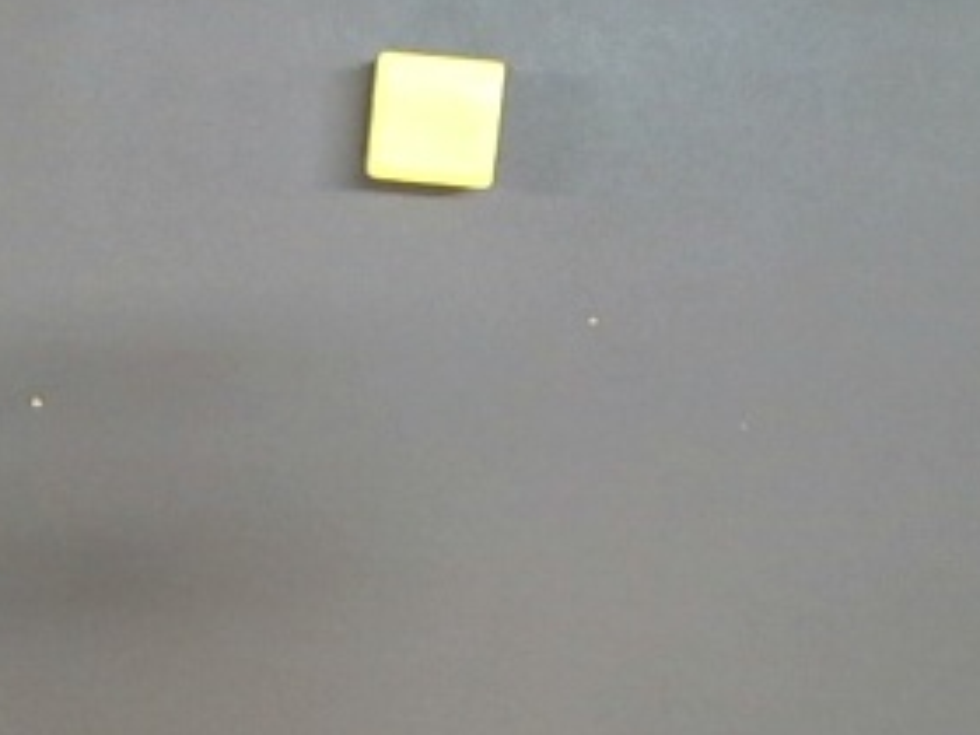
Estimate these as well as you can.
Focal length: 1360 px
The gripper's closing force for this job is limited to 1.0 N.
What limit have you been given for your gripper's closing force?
1.0 N
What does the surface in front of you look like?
A plain, smooth grey surface
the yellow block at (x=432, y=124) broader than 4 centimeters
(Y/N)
Y.
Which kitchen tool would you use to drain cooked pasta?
A colander
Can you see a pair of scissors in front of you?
No, there are no scissors.
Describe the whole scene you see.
A single yellow, square-looking block with rounded corners sits near the top of the view. The grey surface around it is mostly bare, with a few tiny pale specks and some soft shadows.
